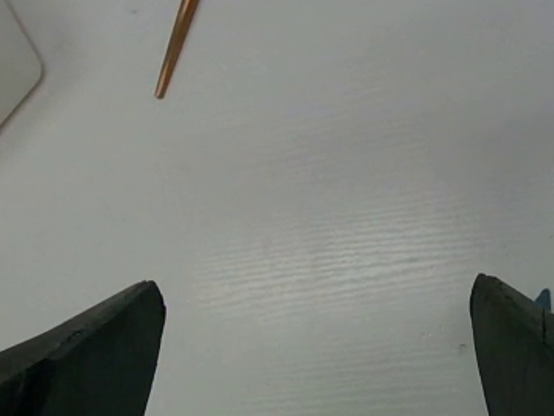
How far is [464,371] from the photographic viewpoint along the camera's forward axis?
26.0 cm

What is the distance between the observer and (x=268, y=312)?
31.1 centimetres

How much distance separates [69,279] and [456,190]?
0.779 feet

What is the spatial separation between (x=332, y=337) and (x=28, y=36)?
28.6cm

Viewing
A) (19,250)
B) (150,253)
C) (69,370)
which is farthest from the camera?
(19,250)

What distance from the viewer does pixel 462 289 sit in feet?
0.867

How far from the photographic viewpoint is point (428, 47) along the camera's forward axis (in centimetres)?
28.3

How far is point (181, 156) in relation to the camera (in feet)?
1.141

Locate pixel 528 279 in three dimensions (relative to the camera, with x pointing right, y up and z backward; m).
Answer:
(0.106, -0.030, -0.251)

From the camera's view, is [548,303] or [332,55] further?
[332,55]

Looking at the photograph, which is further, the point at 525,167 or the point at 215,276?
the point at 215,276

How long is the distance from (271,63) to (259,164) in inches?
2.12

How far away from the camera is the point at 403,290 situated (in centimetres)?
27.8

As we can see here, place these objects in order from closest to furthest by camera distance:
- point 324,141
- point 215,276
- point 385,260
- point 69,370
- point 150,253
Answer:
point 69,370 → point 385,260 → point 324,141 → point 215,276 → point 150,253

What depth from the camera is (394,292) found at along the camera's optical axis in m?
0.280

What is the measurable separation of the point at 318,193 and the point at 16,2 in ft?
0.874

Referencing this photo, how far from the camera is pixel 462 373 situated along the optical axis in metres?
0.260

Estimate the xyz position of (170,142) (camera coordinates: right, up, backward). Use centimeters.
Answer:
(-5.9, 3.7, -35.3)

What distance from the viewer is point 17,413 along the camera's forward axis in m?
0.086

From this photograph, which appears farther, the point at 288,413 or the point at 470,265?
the point at 288,413

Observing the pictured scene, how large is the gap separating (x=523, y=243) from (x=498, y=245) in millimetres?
10

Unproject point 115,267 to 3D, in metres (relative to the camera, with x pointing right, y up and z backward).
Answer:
(-0.091, -0.034, -0.363)

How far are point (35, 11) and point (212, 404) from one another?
0.917ft
